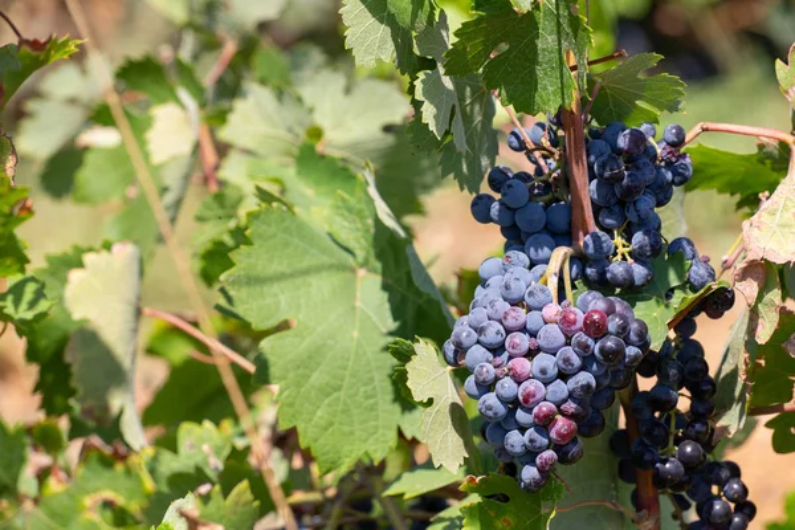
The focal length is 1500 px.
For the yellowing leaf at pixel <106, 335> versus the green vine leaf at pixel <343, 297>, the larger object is the green vine leaf.
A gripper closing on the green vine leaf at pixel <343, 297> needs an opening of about 11.6 cm.
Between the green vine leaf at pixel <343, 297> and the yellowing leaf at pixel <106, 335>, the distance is 17.6 cm.
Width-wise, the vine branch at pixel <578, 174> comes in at 0.9 cm.
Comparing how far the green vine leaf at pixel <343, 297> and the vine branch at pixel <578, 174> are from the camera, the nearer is the vine branch.
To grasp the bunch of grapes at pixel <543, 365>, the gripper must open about 10.6 cm.
